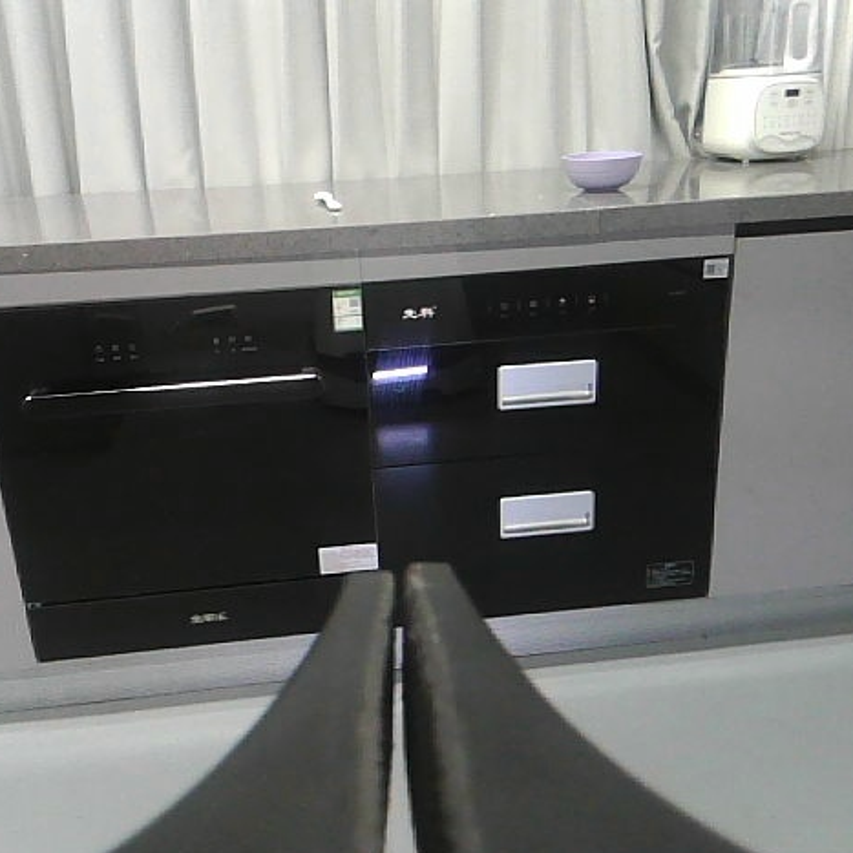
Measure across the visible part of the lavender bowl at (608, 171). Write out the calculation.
Real size ≈ 11.8 cm
Opposite edges: (567, 171), (636, 171)
Apparent size = 636 − 567 = 69 px
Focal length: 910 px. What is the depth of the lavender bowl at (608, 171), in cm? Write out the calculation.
Depth = focal length × real size ÷ apparent size = 910 × 11.8 ÷ 69 = 155.6 cm
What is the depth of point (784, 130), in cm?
176.2
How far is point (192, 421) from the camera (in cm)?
141.1
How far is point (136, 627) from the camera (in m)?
1.518
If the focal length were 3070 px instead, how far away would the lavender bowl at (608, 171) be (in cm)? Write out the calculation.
Depth = focal length × real size ÷ apparent size = 3070 × 11.8 ÷ 69 = 525.0 cm
